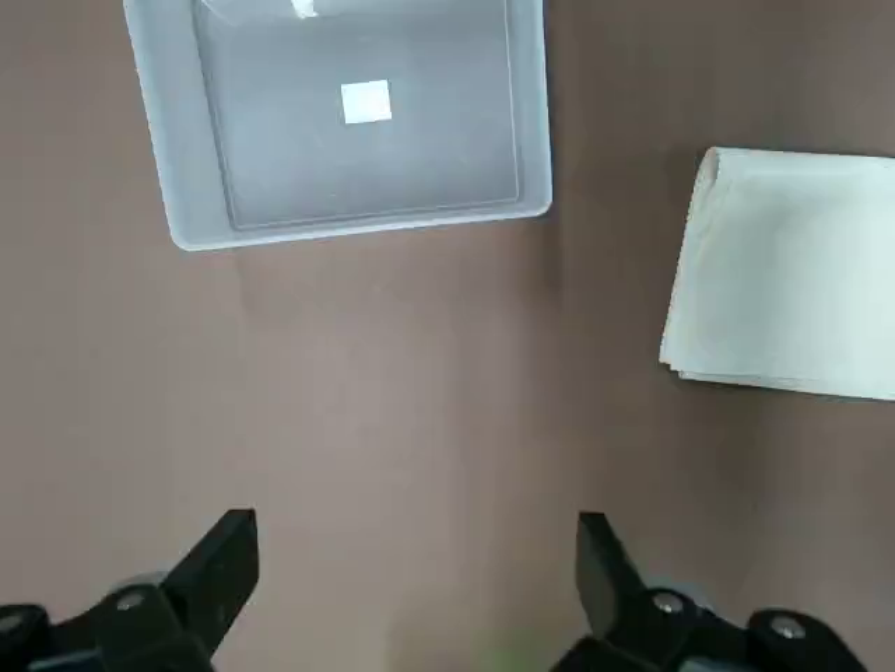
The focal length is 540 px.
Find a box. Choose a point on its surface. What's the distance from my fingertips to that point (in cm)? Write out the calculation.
Where the fingertips would meet: pixel (421, 520), depth ≈ 15.6 cm
Box: pixel (351, 226), depth ≈ 48.3 cm
Ahead = object depth - fingertip depth = 48.3 - 15.6 = 32.7 cm
Right of the fingertips ≈ -7.9 cm
Down from the fingertips ≈ -15.5 cm
Total distance = √(ahead² + right² + down²) = √(32.7² + (-7.9)² + (-15.5)²) = 37.0 cm
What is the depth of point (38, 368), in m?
0.586
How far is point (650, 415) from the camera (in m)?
0.591
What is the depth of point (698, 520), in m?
0.616
